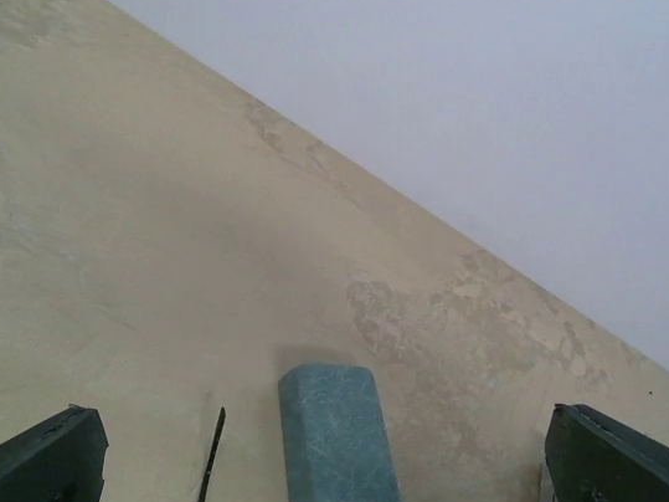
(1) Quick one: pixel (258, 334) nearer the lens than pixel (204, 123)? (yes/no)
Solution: yes
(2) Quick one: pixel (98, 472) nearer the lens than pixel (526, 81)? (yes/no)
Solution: yes
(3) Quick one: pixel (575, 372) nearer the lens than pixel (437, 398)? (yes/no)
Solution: no
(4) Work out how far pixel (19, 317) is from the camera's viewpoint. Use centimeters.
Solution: The depth is 27.3 centimeters.
